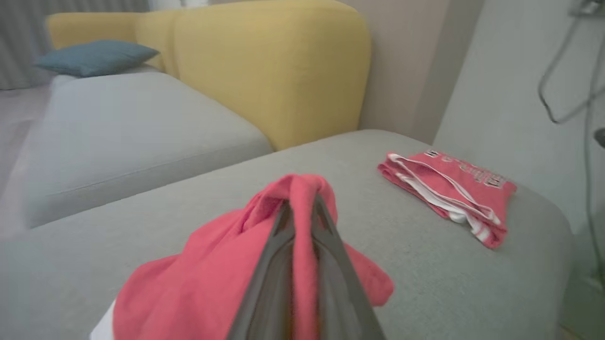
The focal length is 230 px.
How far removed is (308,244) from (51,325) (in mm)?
271

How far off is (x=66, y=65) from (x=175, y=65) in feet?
1.71

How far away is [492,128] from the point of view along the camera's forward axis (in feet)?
2.36

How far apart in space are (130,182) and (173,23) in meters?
1.24

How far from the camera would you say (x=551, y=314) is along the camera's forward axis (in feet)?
0.80

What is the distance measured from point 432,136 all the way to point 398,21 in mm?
394

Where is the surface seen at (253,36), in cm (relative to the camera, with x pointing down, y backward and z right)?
(-42.5, -67.0, -14.5)

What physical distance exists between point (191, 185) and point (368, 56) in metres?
0.63

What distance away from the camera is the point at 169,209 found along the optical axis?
12.77 inches

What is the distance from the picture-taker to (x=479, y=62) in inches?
27.54

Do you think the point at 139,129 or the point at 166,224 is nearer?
the point at 166,224

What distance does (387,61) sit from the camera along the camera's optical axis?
697 mm

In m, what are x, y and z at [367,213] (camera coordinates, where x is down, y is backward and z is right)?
(0.048, -0.335, 0.094)

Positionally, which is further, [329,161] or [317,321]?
[329,161]

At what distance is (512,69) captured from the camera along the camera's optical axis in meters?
0.64

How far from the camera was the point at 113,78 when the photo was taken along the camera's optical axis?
1088 millimetres

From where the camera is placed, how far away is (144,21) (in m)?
1.67

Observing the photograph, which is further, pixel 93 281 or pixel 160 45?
pixel 160 45

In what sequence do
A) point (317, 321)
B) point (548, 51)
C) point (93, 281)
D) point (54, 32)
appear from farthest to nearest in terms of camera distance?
point (54, 32) → point (548, 51) → point (93, 281) → point (317, 321)

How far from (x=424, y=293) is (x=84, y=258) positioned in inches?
14.86

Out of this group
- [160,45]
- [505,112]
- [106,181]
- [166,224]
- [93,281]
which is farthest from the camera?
[160,45]

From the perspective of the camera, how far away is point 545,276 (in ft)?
0.93

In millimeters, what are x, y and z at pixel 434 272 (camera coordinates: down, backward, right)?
(109, -268, 156)
